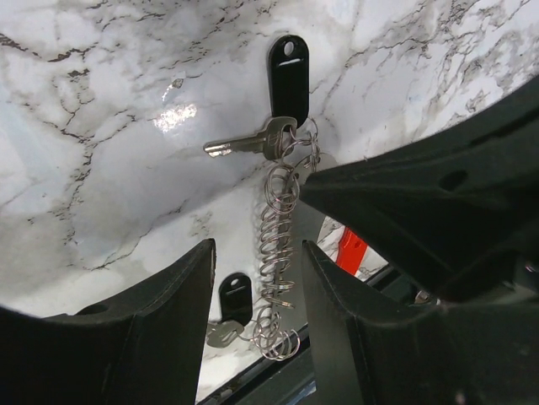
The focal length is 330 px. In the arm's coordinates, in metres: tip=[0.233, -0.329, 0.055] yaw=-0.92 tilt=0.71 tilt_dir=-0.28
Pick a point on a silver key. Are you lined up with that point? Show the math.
Silver key: at (223, 333)
Going straight down, the gripper lands at: (216, 212)
Error right in the image ≈ -0.003 m
Error up in the image ≈ -0.093 m
Image right, in the arm's axes = (cos(yaw), sin(yaw)) = (cos(-0.92), sin(-0.92)) = (0.606, -0.796)
Image up, in the arm's axes = (-sin(yaw), cos(yaw)) = (0.796, 0.606)
Move = error right × image right + error up × image up = -0.003 × (0.606, -0.796) + (-0.093) × (0.796, 0.606) = (-0.076, -0.054) m
Goal = tip + move = (0.233, -0.329) + (-0.076, -0.054) = (0.157, -0.383) m
Distance to move = √((-0.076)² + (-0.054)²) = 0.093 m
Lined up (within 0.02 m)? 0.093 ≥ 0.02, so no
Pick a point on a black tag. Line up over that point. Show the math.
Black tag: at (289, 54)
Going straight down, the gripper lands at: (216, 212)
Error right in the image ≈ 0.044 m
Error up in the image ≈ 0.077 m
Image right, in the arm's axes = (cos(yaw), sin(yaw)) = (cos(-0.92), sin(-0.92)) = (0.606, -0.796)
Image up, in the arm's axes = (-sin(yaw), cos(yaw)) = (0.796, 0.606)
Move = error right × image right + error up × image up = 0.044 × (0.606, -0.796) + 0.077 × (0.796, 0.606) = (0.088, 0.012) m
Goal = tip + move = (0.233, -0.329) + (0.088, 0.012) = (0.321, -0.317) m
Distance to move = √(0.088² + 0.012²) = 0.089 m
Already lined up (within 0.02 m)? 0.089 ≥ 0.02, so no
